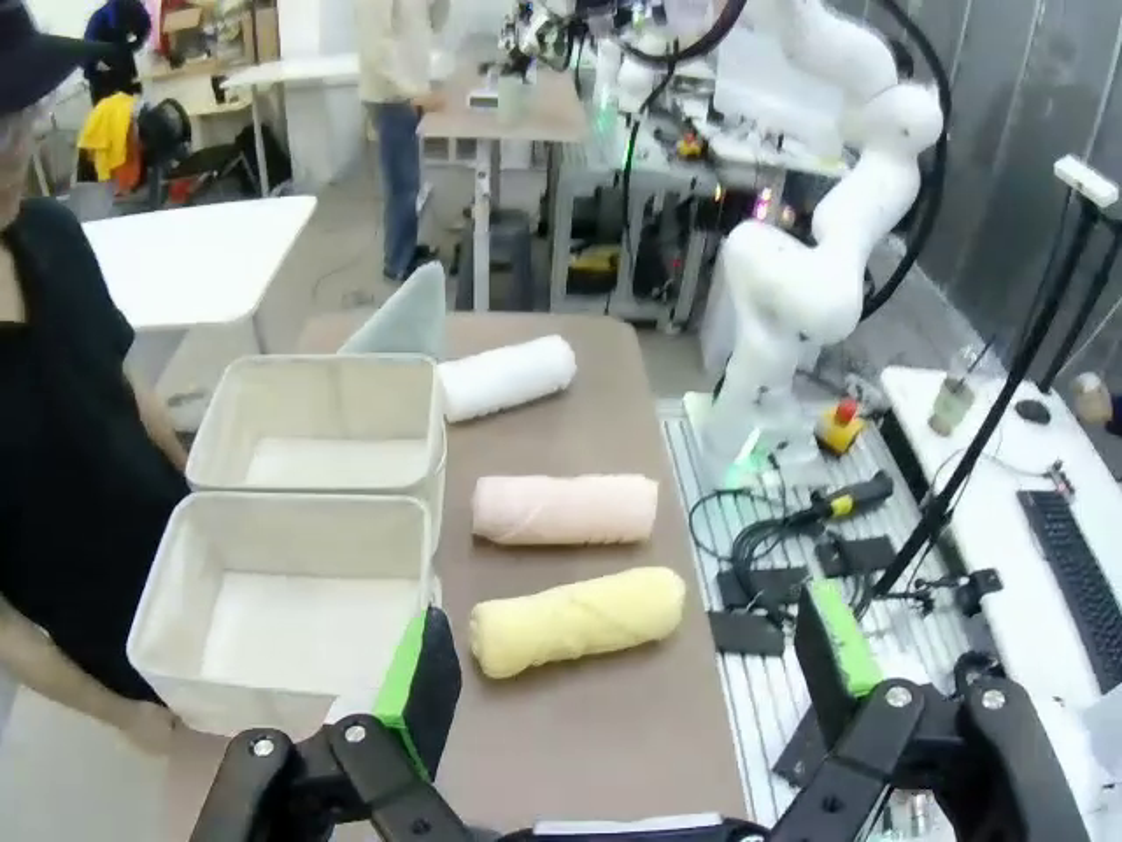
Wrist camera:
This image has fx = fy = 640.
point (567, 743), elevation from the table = 0.0 centimetres
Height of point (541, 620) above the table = 7.4 centimetres
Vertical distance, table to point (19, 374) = 31.6 centimetres
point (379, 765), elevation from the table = 53.3 centimetres
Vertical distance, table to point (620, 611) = 7.0 centimetres
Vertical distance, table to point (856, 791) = 55.6 centimetres
